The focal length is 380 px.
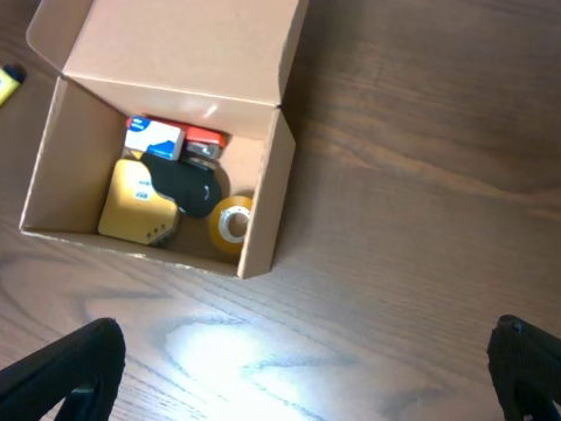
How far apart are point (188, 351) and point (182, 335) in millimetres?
17

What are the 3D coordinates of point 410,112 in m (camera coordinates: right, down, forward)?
(0.130, -0.097, 0.370)

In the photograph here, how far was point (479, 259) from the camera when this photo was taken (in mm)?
343

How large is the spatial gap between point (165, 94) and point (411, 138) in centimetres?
23.2

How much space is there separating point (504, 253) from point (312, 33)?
0.957 feet

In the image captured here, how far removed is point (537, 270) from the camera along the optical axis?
0.333 meters

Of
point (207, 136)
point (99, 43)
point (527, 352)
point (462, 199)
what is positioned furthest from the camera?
point (207, 136)

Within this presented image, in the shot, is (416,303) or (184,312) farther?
(184,312)

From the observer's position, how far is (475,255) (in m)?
0.344

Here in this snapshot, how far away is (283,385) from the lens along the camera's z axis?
36.2cm

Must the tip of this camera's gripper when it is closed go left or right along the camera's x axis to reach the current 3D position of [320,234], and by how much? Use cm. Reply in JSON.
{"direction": "right", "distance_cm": 3.5}

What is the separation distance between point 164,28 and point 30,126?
23.1 centimetres

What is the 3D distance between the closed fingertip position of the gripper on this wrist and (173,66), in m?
0.281

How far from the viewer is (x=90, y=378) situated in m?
0.087

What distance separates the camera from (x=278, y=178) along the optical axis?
1.106 feet

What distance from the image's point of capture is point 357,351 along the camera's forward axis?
0.354 meters

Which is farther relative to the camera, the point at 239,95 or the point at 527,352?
the point at 239,95

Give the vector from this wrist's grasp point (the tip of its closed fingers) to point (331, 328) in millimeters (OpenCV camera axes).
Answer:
(44, 78, 266)

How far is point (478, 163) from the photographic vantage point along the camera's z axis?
0.353 metres

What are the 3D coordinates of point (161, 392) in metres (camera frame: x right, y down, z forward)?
(-0.117, 0.180, 0.382)

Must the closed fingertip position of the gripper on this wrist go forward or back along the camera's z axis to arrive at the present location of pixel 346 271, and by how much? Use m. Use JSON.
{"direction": "forward", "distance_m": 0.269}

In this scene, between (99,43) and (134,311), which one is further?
(134,311)

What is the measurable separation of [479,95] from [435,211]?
0.123 meters

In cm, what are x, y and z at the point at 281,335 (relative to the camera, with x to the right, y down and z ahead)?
(0.1, 12.0, 36.8)

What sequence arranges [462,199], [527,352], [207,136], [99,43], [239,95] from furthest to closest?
[207,136] > [462,199] > [99,43] > [239,95] > [527,352]

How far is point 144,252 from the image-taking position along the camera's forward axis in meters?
0.341

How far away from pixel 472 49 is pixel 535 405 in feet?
1.246
